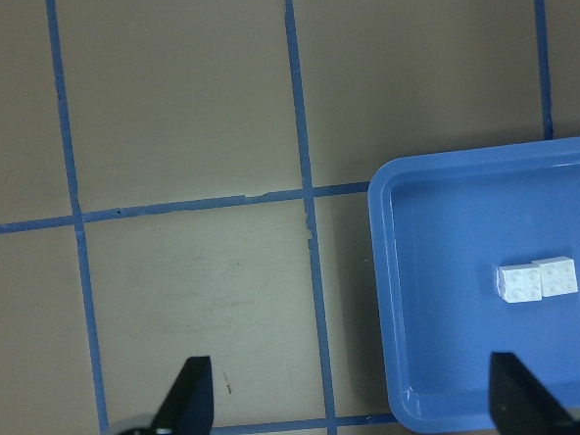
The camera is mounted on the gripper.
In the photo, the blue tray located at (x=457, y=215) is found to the right of the gripper.
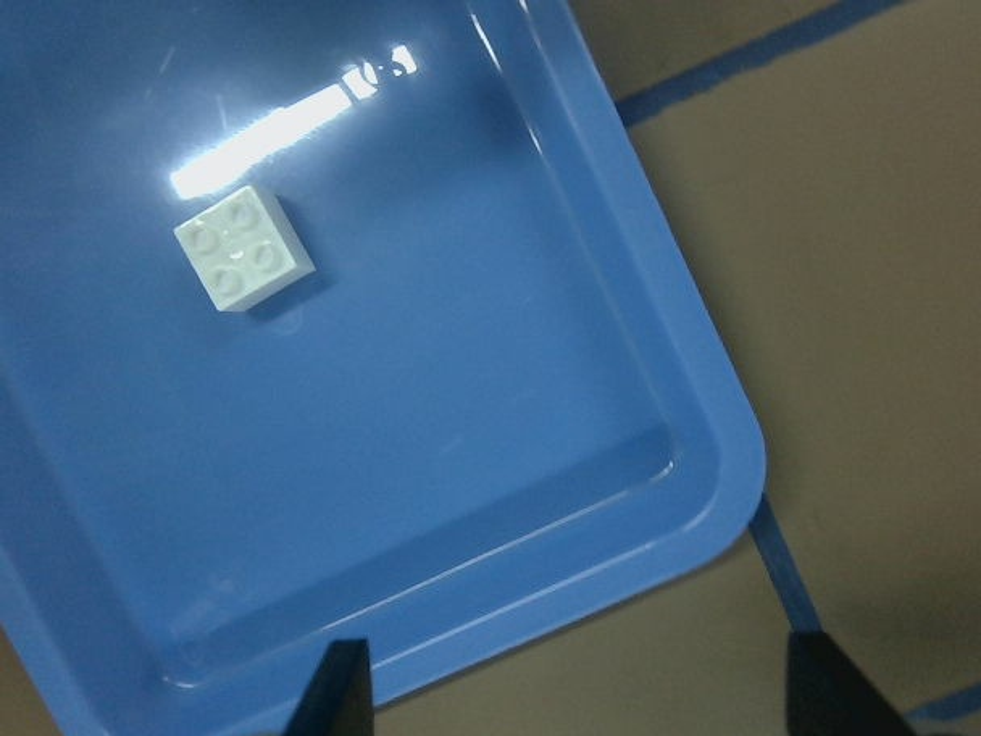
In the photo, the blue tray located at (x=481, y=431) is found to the left of the gripper.
